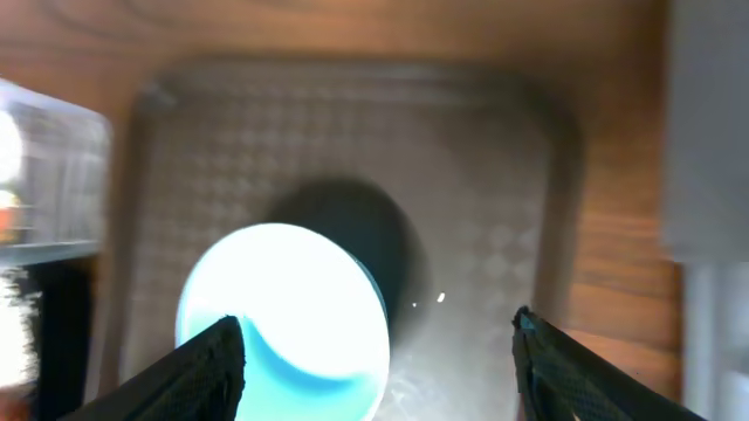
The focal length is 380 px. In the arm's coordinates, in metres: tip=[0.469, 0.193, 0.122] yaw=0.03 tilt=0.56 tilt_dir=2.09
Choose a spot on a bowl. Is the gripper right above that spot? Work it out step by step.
Bowl: at (287, 316)
Going straight down, the gripper lands at: (434, 282)
Error right in the image ≈ -0.091 m
Error up in the image ≈ -0.025 m
Image right, in the arm's axes = (cos(yaw), sin(yaw)) = (cos(0.03), sin(0.03)) = (1.000, 0.030)
Image up, in the arm's axes = (-sin(yaw), cos(yaw)) = (-0.030, 1.000)
Move = error right × image right + error up × image up = -0.091 × (1.000, 0.030) + (-0.025) × (-0.030, 1.000) = (-0.090, -0.028) m
New position = tip + move = (0.469, 0.193) + (-0.090, -0.028) = (0.379, 0.165) m
Distance to move = √((-0.090)² + (-0.028)²) = 0.094 m
Lined up (within 0.02 m)? 0.094 ≥ 0.02, so no
